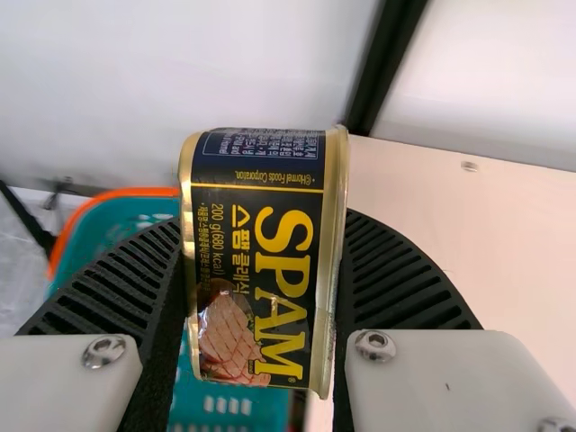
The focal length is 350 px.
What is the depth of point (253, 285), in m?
0.10
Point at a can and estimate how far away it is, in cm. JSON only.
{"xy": [263, 207], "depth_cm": 9.8}
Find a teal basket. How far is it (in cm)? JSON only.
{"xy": [204, 407], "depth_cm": 50.8}
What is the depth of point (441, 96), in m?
0.44
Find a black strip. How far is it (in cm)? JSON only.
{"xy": [399, 15], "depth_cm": 31.3}
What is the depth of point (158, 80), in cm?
47.9
